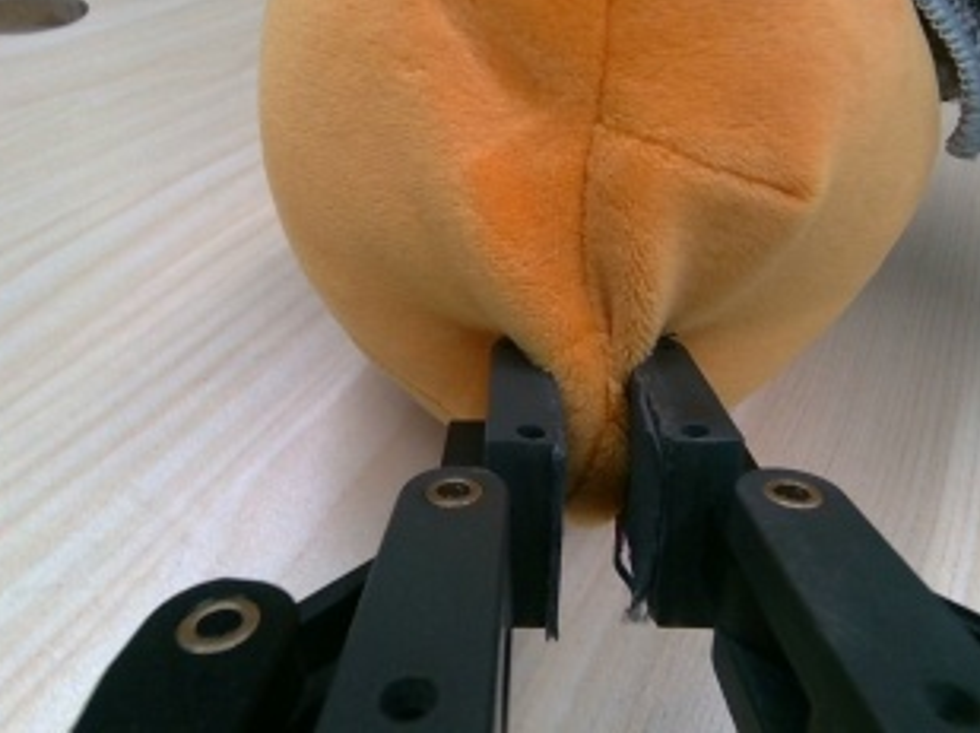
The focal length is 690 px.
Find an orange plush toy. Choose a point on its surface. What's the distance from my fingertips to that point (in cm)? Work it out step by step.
Where the fingertips would meet: at (582, 397), depth ≈ 11.4 cm
Orange plush toy: at (601, 160), depth ≈ 8.2 cm
Ahead = object depth - fingertip depth = 8.2 - 11.4 = -3.2 cm
Right of the fingertips ≈ 0.0 cm
Down from the fingertips ≈ -3.0 cm
Distance = √(ahead² + right² + down²) = √((-3.2)² + 0.0² + (-3.0)²) = 4.4 cm
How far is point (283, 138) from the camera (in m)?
0.093
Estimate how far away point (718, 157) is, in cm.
8.0
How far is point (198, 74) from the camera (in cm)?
26.2
